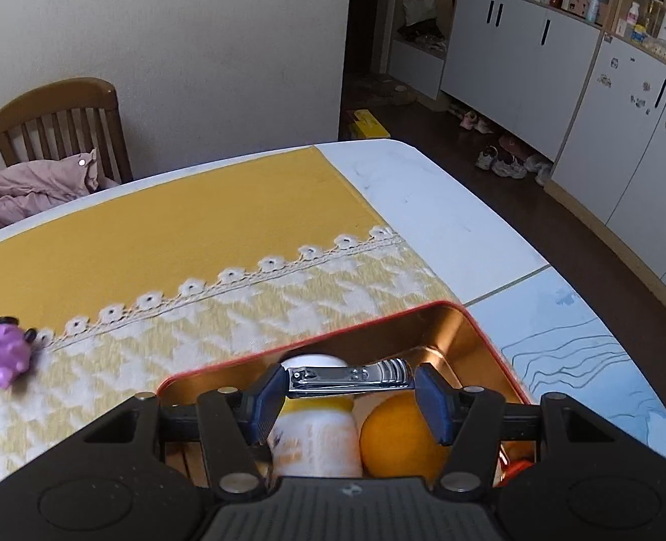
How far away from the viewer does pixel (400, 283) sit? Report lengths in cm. 30.9 cm
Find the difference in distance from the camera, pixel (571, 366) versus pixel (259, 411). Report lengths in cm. 15.2 cm
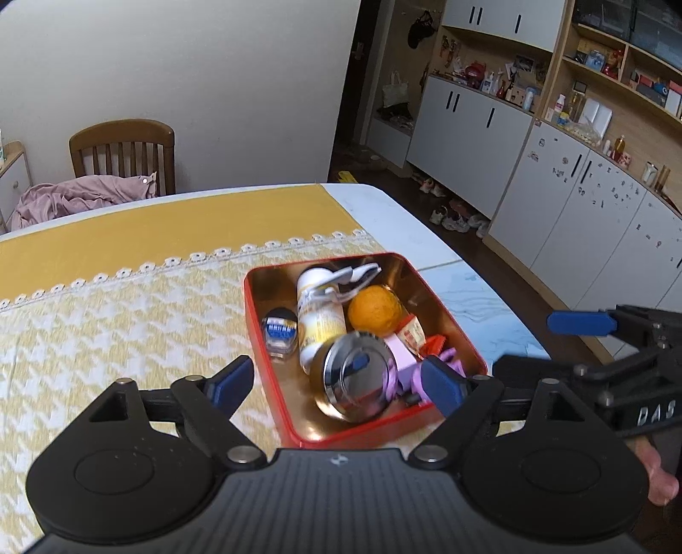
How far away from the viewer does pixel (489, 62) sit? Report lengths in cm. 185.0 cm
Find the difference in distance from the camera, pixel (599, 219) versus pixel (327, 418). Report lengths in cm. 103.0 cm
